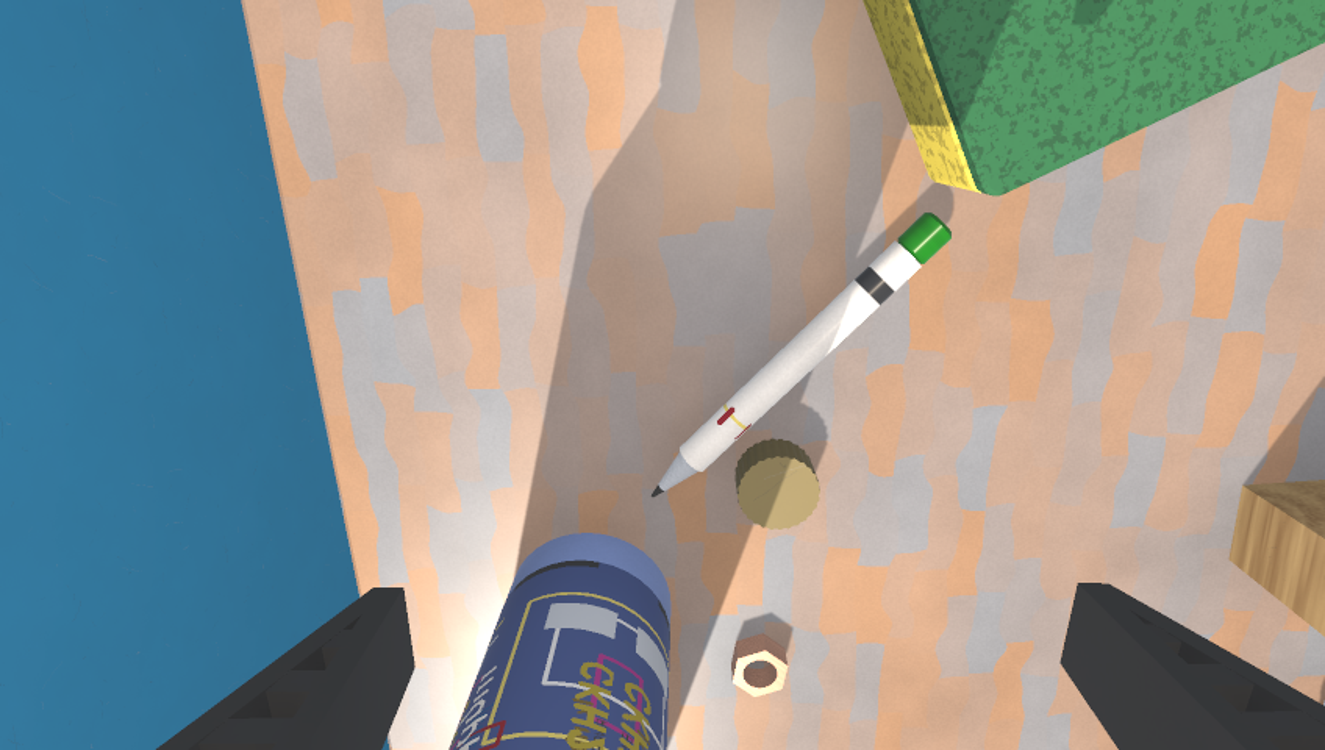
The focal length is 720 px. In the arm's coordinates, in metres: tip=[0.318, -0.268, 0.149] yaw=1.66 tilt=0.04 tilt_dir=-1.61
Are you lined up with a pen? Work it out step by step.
Pen: pixel (810, 347)
Going straight down, the gripper lands at: (710, 349)
Gap right in the picture: about 0.025 m
Gap up in the picture: about 0.004 m
Picture right, in the arm's axes = (cos(yaw), sin(yaw)) = (cos(1.66), sin(1.66)) = (-0.089, 0.996)
Picture up, in the arm's axes = (-sin(yaw), cos(yaw)) = (-0.996, -0.089)
Move = gap right * picture right + gap up * picture up = 0.025 * (-0.089, 0.996) + 0.004 * (-0.996, -0.089) = (-0.006, 0.025) m
New position = tip + move = (0.318, -0.268) + (-0.006, 0.025) = (0.312, -0.243) m
Distance to move = sqrt((-0.006)^2 + 0.025^2) = 0.026 m
Lined up (within 0.02 m)? 0.026 >= 0.02, so no
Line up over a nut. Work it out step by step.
Nut: pixel (764, 675)
Going straight down, the gripper lands at: (710, 349)
Gap right in the picture: about 0.019 m
Gap up in the picture: about -0.109 m
Picture right, in the arm's axes = (cos(yaw), sin(yaw)) = (cos(1.66), sin(1.66)) = (-0.089, 0.996)
Picture up, in the arm's axes = (-sin(yaw), cos(yaw)) = (-0.996, -0.089)
Move = gap right * picture right + gap up * picture up = 0.019 * (-0.089, 0.996) + (-0.109) * (-0.996, -0.089) = (0.107, 0.029) m
New position = tip + move = (0.318, -0.268) + (0.107, 0.029) = (0.425, -0.239) m
Distance to move = sqrt(0.107^2 + 0.029^2) = 0.111 m
Already lined up (within 0.02 m)? 0.111 >= 0.02, so no
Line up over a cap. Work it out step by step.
Cap: pixel (777, 485)
Going straight down, the gripper lands at: (710, 349)
Gap right in the picture: about 0.019 m
Gap up in the picture: about -0.036 m
Picture right, in the arm's axes = (cos(yaw), sin(yaw)) = (cos(1.66), sin(1.66)) = (-0.089, 0.996)
Picture up, in the arm's axes = (-sin(yaw), cos(yaw)) = (-0.996, -0.089)
Move = gap right * picture right + gap up * picture up = 0.019 * (-0.089, 0.996) + (-0.036) * (-0.996, -0.089) = (0.034, 0.022) m
New position = tip + move = (0.318, -0.268) + (0.034, 0.022) = (0.352, -0.246) m
Distance to move = sqrt(0.034^2 + 0.022^2) = 0.040 m
Already lined up (within 0.02 m)? 0.040 >= 0.02, so no
